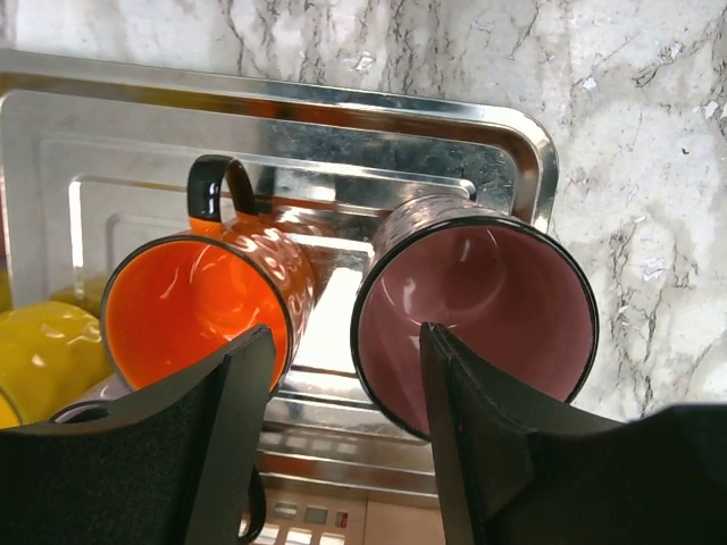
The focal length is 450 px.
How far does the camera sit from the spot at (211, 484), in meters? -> about 0.090 m
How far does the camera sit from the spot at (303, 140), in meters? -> about 0.255 m
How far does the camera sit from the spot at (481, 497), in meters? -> about 0.074 m
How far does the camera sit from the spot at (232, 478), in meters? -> about 0.104 m
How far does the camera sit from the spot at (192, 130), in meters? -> about 0.257 m
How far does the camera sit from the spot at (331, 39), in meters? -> about 0.243 m
